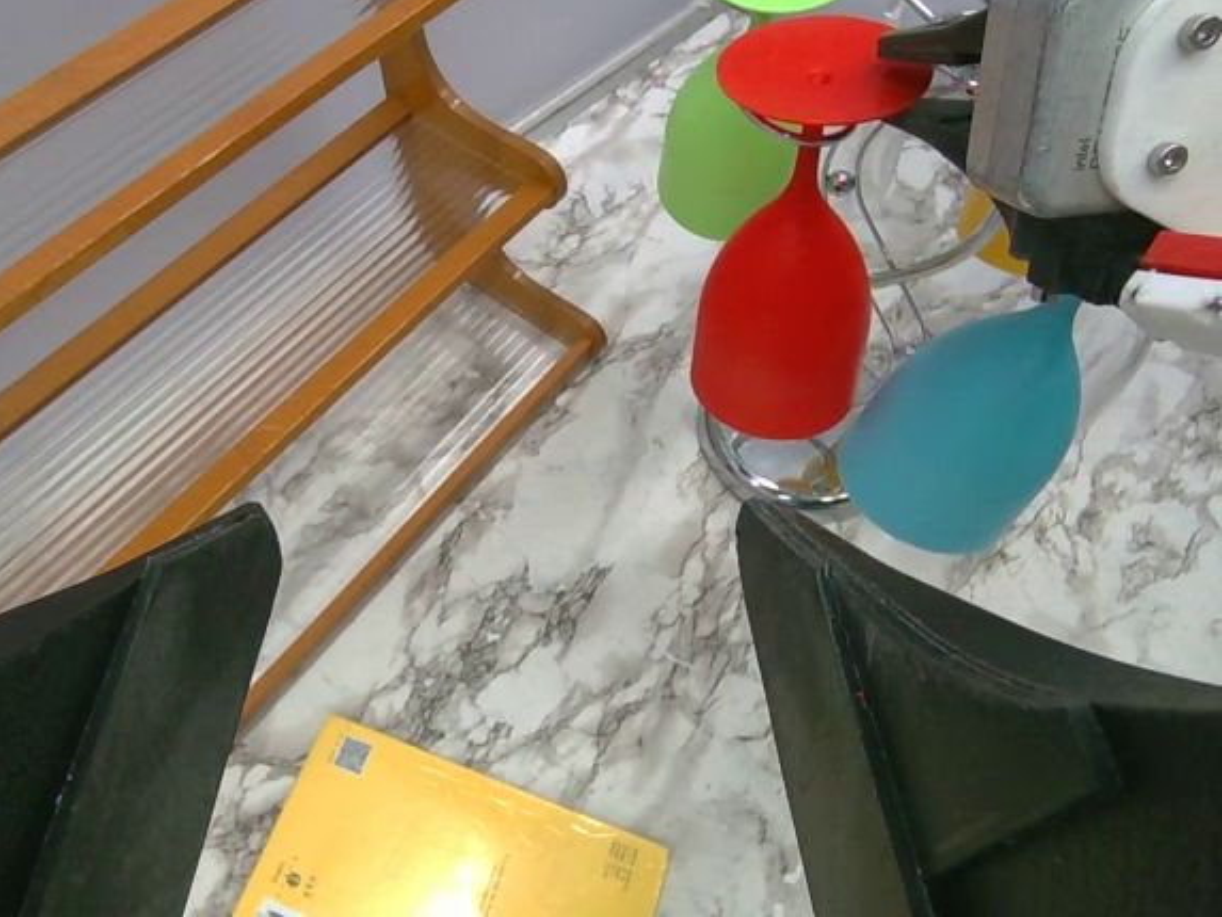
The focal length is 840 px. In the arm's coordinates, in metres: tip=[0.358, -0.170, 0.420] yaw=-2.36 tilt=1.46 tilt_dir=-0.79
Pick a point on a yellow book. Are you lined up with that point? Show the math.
Yellow book: pixel (391, 830)
Spot straight below the gripper: (542, 824)
Error right in the picture ≈ -0.086 m
Error up in the picture ≈ -0.002 m
Picture right, in the arm's axes = (cos(yaw), sin(yaw)) = (cos(-2.36), sin(-2.36)) = (-0.710, -0.704)
Picture up, in the arm's axes = (-sin(yaw), cos(yaw)) = (0.704, -0.710)
Move = error right * picture right + error up * picture up = -0.086 * (-0.710, -0.704) + (-0.002) * (0.704, -0.710) = (0.060, 0.062) m
New position = tip + move = (0.358, -0.170) + (0.060, 0.062) = (0.418, -0.108) m
Distance to move = sqrt(0.060^2 + 0.062^2) = 0.086 m
Lined up (within 0.02 m)? 0.086 >= 0.02, so no
